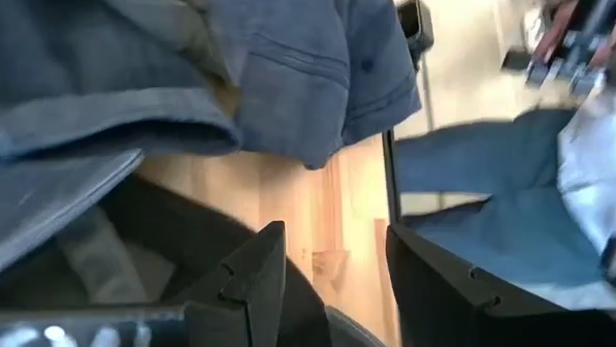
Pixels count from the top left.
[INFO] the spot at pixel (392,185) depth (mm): 336
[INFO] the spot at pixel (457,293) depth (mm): 65
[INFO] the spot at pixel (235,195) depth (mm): 213
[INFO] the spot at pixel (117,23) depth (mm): 181
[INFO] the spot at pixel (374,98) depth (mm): 272
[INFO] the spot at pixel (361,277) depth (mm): 279
